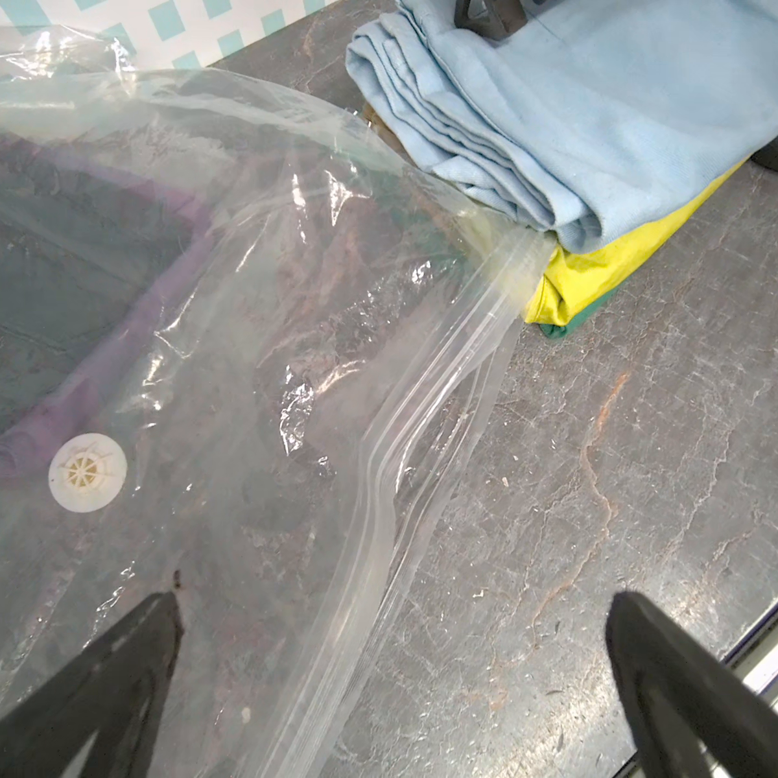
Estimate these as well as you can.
(1) What sign is the white round valve's horizontal offset from centre if leftward counts as positive, positive or negative?
Solution: positive
(2) If the white round valve were removed, would the number of items to the right of the gripper, from the camera's view, go down?
Solution: no
